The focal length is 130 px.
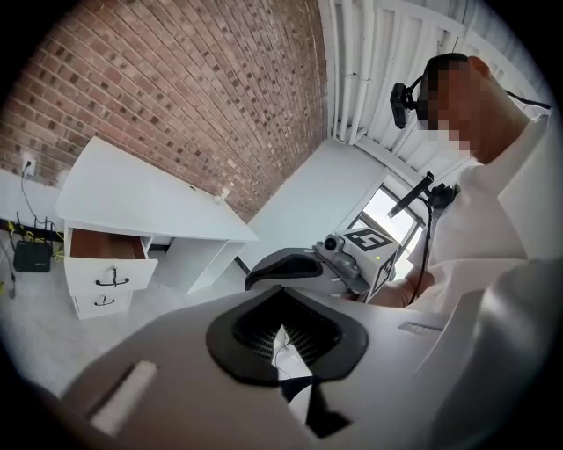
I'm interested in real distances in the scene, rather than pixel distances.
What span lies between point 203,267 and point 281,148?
1.43 metres

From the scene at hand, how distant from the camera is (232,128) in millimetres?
867

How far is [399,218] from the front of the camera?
179.3cm

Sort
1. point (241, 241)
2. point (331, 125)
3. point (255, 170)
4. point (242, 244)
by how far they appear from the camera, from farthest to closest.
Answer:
point (331, 125) → point (255, 170) → point (242, 244) → point (241, 241)

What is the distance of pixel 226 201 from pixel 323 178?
137.5cm

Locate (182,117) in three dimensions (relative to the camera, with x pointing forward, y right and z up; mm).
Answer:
(562, -597, 645)

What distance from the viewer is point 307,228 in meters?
1.84

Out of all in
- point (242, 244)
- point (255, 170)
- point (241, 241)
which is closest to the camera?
point (241, 241)

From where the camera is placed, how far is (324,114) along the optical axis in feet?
4.68

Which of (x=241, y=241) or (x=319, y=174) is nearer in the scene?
(x=241, y=241)

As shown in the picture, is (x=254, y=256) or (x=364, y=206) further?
(x=254, y=256)

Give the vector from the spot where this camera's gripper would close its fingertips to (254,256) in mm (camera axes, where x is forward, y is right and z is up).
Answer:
(1874, -414, -449)

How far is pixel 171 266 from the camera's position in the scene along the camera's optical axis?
1.01 m

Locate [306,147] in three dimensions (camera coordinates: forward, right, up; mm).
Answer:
(1723, 362, 1089)

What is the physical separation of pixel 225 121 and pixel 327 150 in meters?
1.64

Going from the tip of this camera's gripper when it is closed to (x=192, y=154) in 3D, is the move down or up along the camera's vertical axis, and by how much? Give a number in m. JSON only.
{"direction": "up", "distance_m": 0.553}

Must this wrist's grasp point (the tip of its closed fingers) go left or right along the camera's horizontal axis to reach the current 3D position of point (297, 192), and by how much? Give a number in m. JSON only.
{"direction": "right", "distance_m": 0.239}

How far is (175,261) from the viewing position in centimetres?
100.4

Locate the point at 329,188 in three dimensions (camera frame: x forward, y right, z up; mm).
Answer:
(1823, 697, 507)

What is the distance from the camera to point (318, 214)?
1821 millimetres

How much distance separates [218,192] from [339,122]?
5.969 feet

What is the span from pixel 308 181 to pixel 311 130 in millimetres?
717

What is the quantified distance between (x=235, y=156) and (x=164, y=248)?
1.12 meters

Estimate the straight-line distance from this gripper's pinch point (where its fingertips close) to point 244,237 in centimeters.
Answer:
89.2

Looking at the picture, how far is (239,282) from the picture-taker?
5.392ft

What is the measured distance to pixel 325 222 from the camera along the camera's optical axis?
70.42 inches
